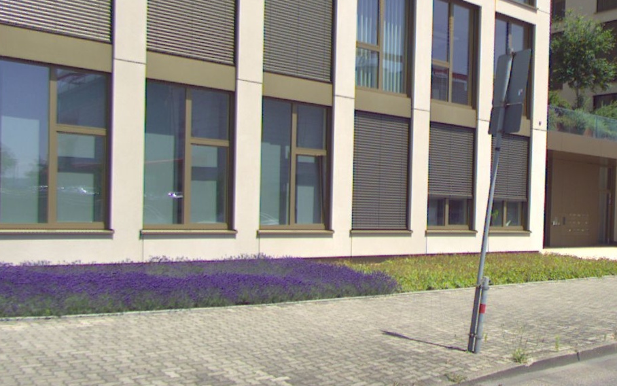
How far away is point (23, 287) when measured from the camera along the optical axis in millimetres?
9303

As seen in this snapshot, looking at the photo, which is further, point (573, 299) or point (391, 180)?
point (391, 180)

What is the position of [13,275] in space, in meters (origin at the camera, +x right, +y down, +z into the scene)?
(-4.34, 1.19, 10.48)

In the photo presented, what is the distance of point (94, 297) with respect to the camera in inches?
369

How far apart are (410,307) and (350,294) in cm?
139

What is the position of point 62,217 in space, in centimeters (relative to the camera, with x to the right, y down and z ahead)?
(-472, 46, 1360)

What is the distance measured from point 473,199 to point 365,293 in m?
9.01

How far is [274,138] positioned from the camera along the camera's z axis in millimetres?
16334

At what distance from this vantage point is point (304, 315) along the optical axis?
9756mm

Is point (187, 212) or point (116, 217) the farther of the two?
point (187, 212)

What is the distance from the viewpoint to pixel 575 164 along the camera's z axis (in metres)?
29.8

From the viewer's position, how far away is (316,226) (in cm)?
1667

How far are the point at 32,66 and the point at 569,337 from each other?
10.7 m

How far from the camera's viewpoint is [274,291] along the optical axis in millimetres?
10805

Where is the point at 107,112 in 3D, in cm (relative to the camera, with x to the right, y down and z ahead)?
(-392, -151, 1384)

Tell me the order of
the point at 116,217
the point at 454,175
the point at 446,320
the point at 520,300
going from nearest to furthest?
1. the point at 446,320
2. the point at 520,300
3. the point at 116,217
4. the point at 454,175

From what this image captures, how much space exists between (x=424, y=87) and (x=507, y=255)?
5014 millimetres

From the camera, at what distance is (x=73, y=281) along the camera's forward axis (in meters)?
9.66

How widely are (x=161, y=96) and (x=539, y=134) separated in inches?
494

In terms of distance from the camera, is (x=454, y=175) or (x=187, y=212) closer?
(x=187, y=212)

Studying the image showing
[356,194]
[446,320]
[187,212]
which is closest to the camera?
[446,320]

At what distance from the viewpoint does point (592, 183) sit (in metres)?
30.5

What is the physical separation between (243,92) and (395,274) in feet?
17.1
